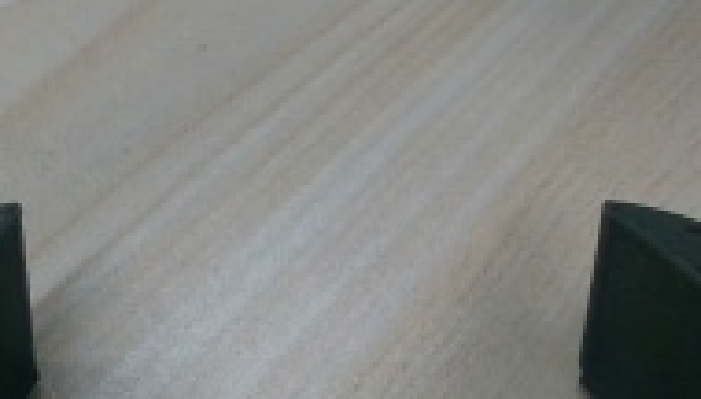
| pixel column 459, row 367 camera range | 4 in |
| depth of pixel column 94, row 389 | 4 in |
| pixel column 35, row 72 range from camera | 5 in |
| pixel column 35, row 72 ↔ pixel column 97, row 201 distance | 1 in |
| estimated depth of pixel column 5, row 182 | 5 in |
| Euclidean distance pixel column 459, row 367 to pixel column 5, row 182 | 3 in |
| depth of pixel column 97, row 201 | 5 in |
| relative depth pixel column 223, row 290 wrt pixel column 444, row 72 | -1 in |
